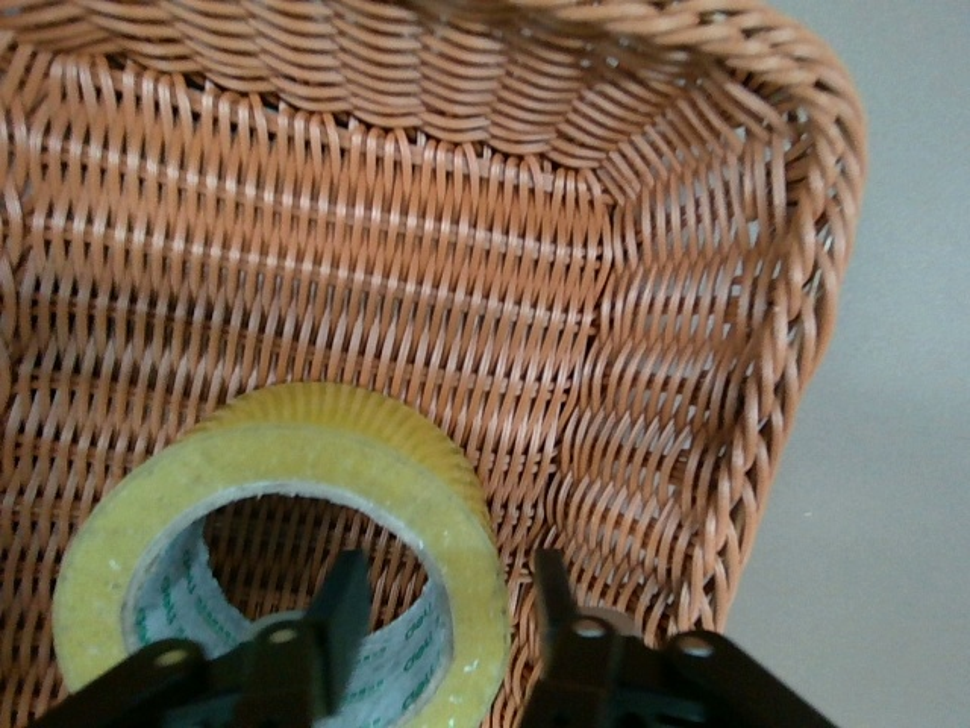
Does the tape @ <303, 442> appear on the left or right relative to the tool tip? left
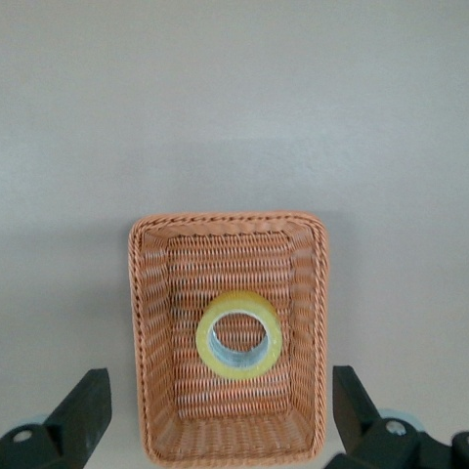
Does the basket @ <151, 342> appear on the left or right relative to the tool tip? left
